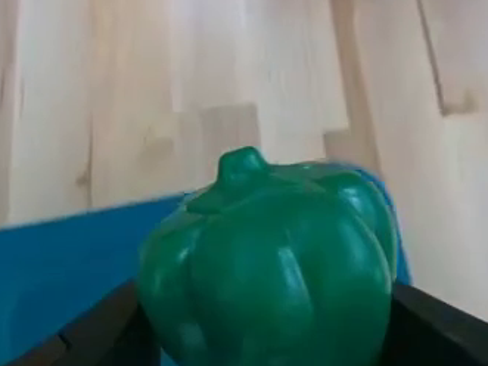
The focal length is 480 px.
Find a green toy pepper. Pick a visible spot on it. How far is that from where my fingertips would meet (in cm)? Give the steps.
Where the fingertips would meet: at (275, 291), depth: about 10.9 cm
Green toy pepper: at (267, 300), depth: about 7.3 cm
Ahead = object depth - fingertip depth = 7.3 - 10.9 = -3.6 cm
Right of the fingertips: about -0.5 cm
Down from the fingertips: about -0.5 cm
Distance = sqrt(ahead^2 + right^2 + down^2) = sqrt((-3.6)^2 + (-0.5)^2 + (-0.5)^2) = 3.7 cm
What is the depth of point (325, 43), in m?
0.249
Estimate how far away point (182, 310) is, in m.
0.080
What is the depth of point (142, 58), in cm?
26.2
